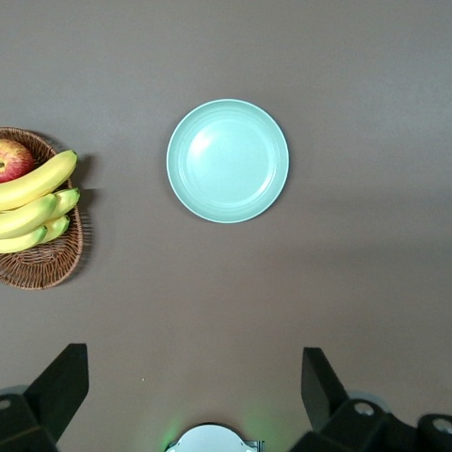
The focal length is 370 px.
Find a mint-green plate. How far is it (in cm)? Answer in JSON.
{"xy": [228, 160], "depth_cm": 60.9}
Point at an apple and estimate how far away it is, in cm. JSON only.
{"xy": [6, 160], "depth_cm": 55.9}
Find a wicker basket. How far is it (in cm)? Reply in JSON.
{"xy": [36, 268], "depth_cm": 65.6}
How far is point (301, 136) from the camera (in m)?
0.602
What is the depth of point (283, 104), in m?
0.593
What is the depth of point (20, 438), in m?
0.084
